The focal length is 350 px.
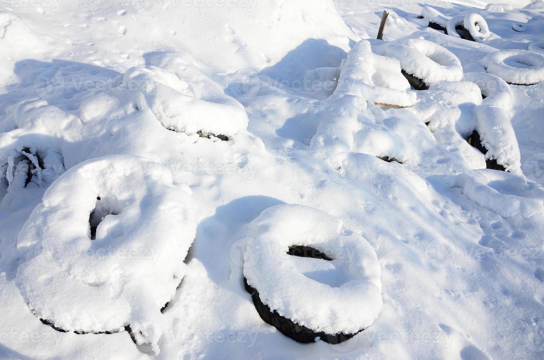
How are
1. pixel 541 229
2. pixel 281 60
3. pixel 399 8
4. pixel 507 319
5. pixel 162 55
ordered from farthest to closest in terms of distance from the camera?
pixel 399 8 > pixel 281 60 > pixel 162 55 > pixel 541 229 > pixel 507 319

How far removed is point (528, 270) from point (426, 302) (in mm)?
1189

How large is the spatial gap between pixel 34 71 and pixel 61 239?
3.39 meters

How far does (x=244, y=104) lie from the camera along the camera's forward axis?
490cm

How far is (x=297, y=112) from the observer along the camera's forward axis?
15.4 ft

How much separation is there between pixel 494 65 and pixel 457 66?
1211 millimetres

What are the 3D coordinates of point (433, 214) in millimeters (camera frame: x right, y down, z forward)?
(1732, 368, 3693)

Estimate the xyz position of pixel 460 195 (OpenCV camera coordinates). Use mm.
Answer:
(2210, 179, 4043)

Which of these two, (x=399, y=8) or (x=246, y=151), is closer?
(x=246, y=151)

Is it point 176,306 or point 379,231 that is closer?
point 176,306

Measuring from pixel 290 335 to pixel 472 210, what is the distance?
261cm

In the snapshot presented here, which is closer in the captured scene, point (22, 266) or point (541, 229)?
point (22, 266)

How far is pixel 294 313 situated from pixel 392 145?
2693 mm

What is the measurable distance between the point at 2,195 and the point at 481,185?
5088 millimetres

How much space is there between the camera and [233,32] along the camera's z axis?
6.02 meters

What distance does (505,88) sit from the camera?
19.7 ft

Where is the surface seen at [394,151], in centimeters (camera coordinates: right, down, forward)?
(153, -36, 430)

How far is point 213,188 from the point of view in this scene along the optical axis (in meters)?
3.37

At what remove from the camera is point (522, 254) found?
341 cm

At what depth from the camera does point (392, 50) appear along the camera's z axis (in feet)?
20.2

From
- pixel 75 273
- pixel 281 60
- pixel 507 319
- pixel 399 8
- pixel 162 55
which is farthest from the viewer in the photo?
pixel 399 8

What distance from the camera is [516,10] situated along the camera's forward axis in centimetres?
1175

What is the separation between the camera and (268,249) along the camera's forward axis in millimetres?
2664
